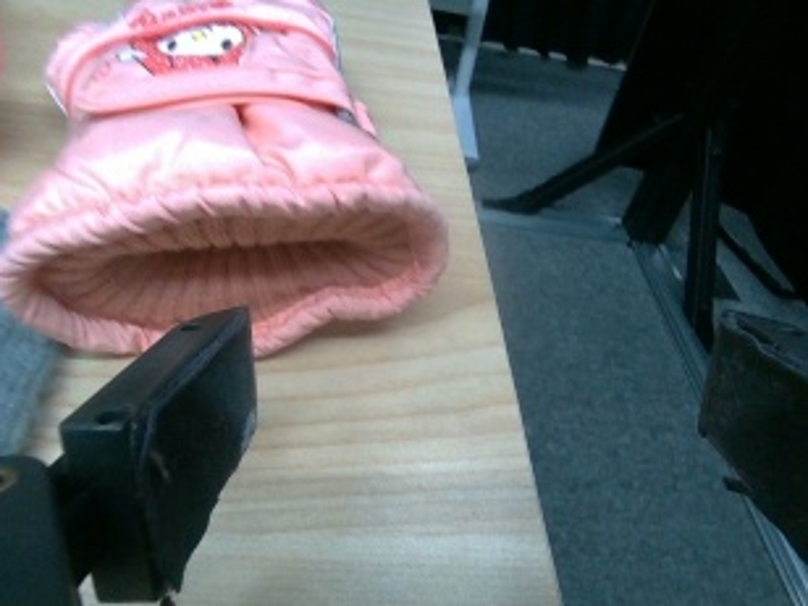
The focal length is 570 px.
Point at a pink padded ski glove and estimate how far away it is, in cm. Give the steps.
Location: (226, 198)
Endpoints: (40, 178), (410, 178)
Span in the image = 410 - 40 = 370 px
Real span ≈ 7.6 cm
Distance = focal length · real span / span in the image = 570 · 7.6 / 370 = 11.7 cm
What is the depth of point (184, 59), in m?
0.17
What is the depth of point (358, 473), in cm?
13.2
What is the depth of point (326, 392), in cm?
14.6
